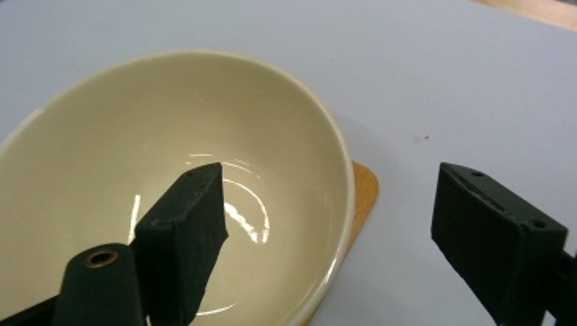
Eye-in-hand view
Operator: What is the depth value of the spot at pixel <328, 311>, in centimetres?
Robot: Close to 14.9cm.
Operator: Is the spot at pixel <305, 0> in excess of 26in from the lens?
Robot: No.
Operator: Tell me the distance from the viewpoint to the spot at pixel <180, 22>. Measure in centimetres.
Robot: 25.8cm, roughly.
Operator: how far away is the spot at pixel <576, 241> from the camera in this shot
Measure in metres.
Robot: Estimated at 0.161m.
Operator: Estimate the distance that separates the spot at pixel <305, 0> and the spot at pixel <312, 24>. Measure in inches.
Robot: Looks like 1.2in.
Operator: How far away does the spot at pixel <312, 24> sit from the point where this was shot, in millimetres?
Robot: The camera is 253mm from the spot at pixel <312, 24>.
